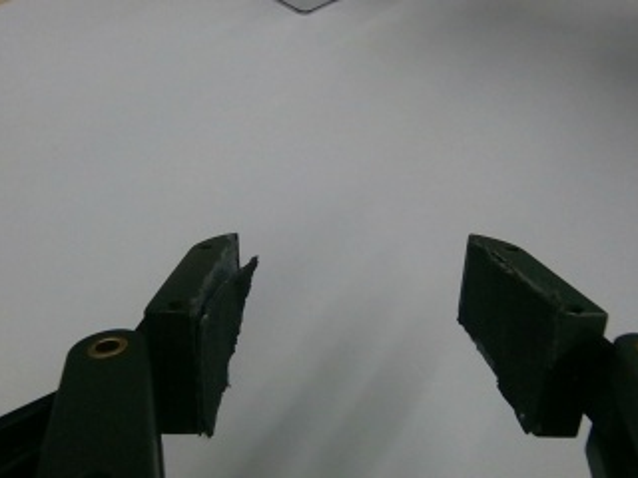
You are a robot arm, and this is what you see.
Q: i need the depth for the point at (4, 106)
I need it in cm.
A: 26.2 centimetres
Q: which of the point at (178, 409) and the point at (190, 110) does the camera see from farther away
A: The point at (190, 110)
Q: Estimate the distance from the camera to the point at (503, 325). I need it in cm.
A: 8.5 centimetres
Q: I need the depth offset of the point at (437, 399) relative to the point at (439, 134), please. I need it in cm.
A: -9.4 centimetres
